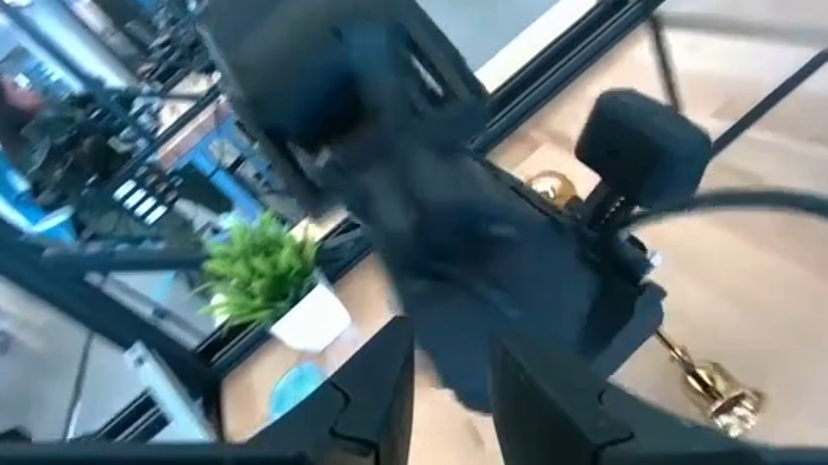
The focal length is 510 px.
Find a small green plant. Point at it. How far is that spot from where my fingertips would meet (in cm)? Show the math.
Where the fingertips would meet: pixel (457, 338), depth ≈ 10.9 cm
Small green plant: pixel (261, 264), depth ≈ 47.5 cm
Ahead = object depth − fingertip depth = 47.5 − 10.9 = 36.6 cm
Right of the fingertips ≈ -14.6 cm
Down from the fingertips ≈ -0.7 cm
Distance = √(ahead² + right² + down²) = √(36.6² + (-14.6)² + (-0.7)²) = 39.4 cm
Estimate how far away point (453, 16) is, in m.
3.427
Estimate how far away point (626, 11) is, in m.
0.613
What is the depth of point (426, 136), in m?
0.185
